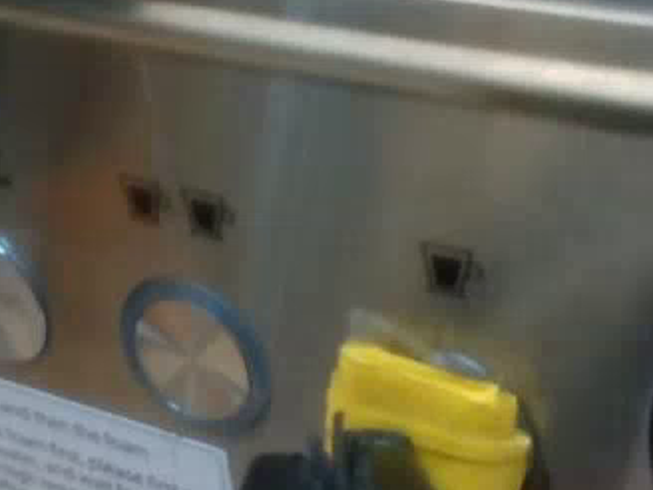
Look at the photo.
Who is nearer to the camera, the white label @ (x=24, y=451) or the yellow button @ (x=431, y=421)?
The yellow button
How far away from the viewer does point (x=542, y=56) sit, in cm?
10.1 cm
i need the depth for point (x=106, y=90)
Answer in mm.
124 mm
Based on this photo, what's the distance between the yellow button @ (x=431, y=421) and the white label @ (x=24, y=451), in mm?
66 mm
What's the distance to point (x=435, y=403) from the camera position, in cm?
11.8 cm
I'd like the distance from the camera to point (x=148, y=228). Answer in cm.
13.0 cm
